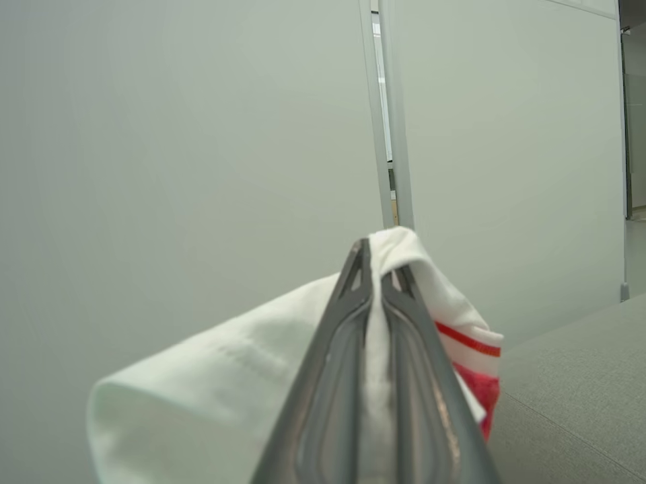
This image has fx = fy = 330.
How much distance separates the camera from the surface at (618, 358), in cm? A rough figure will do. ~48 cm
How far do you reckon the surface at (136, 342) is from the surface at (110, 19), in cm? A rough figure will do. ~57 cm
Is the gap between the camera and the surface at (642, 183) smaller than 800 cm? Yes
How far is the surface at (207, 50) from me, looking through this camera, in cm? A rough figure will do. ~64 cm
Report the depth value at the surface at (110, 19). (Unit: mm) ~583 mm
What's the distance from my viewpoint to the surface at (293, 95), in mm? ~694 mm
